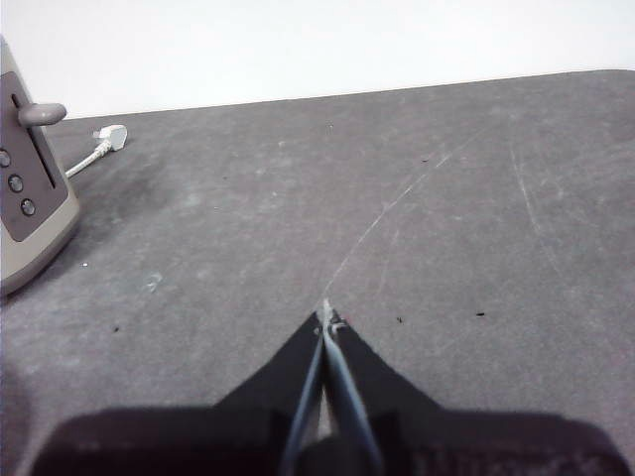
checking depth order, the spot at pixel (602,373) or the spot at pixel (561,34) nearer the camera? Reply in plain English.
Answer: It looks like the spot at pixel (602,373) is nearer.
Which is nearer in depth, the spot at pixel (374,379) or the spot at pixel (336,104)? Reply in plain English.
Answer: The spot at pixel (374,379) sits closer.
Could you estimate how far the spot at pixel (31,421) is from the camera? Give it in centimetres. Round it. Reply in plain English.
Answer: Around 26 cm.
